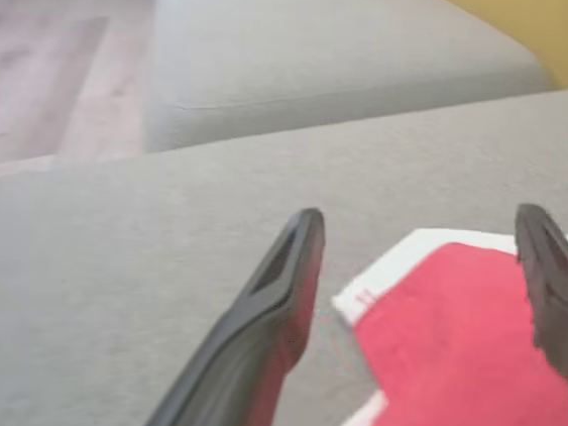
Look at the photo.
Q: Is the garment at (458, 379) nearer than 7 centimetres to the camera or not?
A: no
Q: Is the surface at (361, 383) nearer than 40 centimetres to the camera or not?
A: yes
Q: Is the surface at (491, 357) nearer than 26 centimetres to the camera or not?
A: yes
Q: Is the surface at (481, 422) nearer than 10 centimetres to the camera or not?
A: no
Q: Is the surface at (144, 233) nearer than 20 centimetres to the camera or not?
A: no
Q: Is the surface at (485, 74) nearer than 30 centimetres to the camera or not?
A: no
